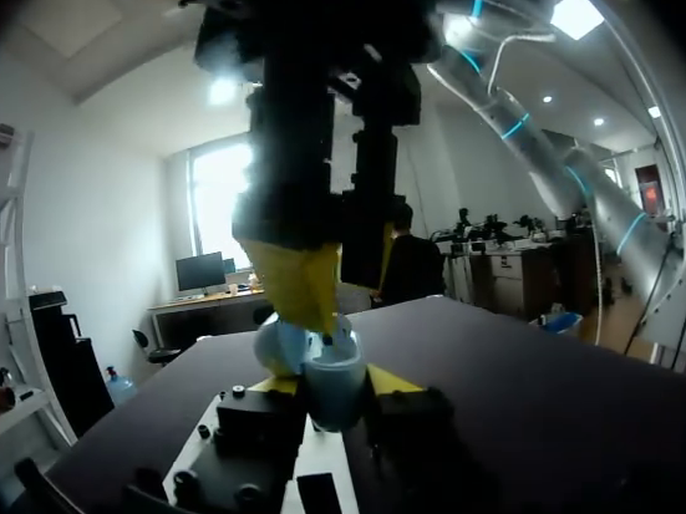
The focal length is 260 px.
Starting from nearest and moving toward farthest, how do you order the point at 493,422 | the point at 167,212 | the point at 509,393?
1. the point at 493,422
2. the point at 509,393
3. the point at 167,212

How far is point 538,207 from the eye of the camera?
2659 millimetres

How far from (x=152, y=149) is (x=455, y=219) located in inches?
137.93

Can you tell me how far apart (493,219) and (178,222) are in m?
3.109

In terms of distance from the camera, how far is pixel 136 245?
1.888 m

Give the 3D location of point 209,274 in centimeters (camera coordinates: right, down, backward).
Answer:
(-130.7, 16.2, -233.8)

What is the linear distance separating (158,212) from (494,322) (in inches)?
119.58

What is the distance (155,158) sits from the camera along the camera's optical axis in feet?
7.358

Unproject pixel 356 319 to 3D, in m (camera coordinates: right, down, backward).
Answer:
(0.034, 0.151, -0.623)

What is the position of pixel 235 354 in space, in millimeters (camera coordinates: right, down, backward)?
(-219, 198, -479)

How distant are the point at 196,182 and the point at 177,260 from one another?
0.947 m

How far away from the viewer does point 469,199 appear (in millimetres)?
2684

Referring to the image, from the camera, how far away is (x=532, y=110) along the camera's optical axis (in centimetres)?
230.2

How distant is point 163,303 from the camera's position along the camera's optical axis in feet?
7.225

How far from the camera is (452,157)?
2.637 metres

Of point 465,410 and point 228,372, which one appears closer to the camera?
point 465,410

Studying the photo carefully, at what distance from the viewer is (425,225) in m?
2.838

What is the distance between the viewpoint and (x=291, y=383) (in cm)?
9.3

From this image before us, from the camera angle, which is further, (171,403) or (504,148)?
(504,148)

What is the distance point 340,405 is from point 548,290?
6.036ft

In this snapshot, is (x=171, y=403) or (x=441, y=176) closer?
(x=171, y=403)

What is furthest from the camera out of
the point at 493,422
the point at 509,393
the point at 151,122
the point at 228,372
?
the point at 151,122

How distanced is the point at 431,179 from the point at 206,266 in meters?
2.607
